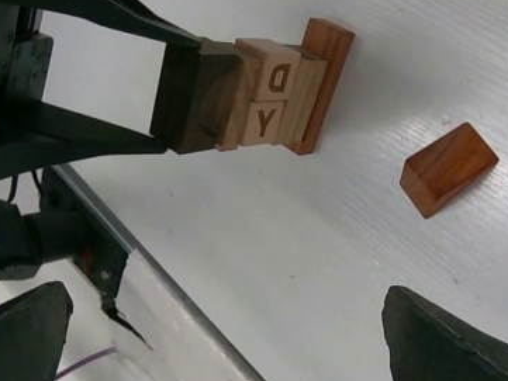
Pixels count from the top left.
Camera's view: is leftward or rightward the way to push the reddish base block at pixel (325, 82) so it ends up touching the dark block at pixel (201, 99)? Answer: leftward
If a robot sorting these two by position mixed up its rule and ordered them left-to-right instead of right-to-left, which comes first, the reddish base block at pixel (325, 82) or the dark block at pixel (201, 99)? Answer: the dark block
